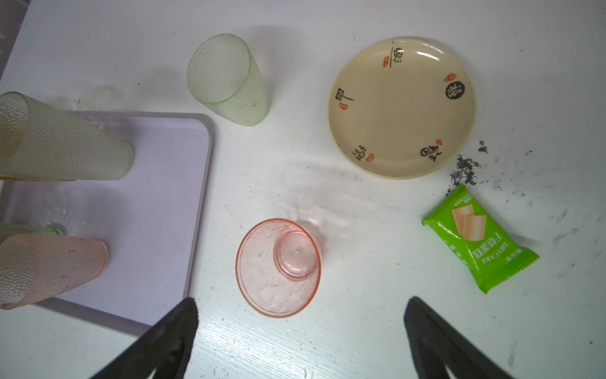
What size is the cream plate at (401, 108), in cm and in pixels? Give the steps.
True span ≈ 15.4 cm
Edge pixels: (377, 43), (426, 174)
Span in pixels = √((426 − 377)² + (174 − 43)²) = 140 px
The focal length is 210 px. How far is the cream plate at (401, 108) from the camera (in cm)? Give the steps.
Depth = focal length × true span / span in pixels = 210 × 15.4 / 140 = 23.1 cm
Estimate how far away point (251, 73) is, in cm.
21.1
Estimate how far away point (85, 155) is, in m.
0.255
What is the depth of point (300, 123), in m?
0.273
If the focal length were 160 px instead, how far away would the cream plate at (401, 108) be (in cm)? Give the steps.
Depth = focal length × true span / span in pixels = 160 × 15.4 / 140 = 17.6 cm
